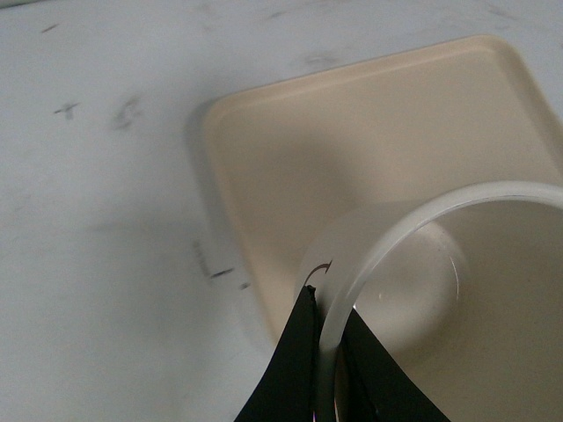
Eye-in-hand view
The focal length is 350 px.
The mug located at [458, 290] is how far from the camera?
roughly 16.4 cm
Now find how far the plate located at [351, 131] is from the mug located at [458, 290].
roughly 17.2 cm
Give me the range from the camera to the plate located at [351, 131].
roughly 29.7 cm
